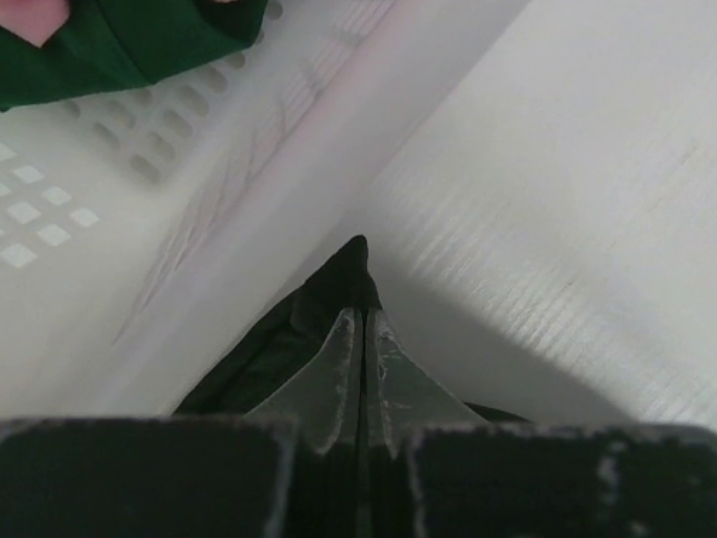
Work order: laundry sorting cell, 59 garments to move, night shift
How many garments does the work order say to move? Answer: 59 garments
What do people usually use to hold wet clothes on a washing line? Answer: Clothes pegs
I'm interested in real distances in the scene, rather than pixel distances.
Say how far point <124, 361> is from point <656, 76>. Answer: 174 millimeters.
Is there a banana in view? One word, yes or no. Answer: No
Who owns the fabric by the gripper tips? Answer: I can't tell who owns it from a photo.
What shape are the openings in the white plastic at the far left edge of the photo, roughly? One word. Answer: Square
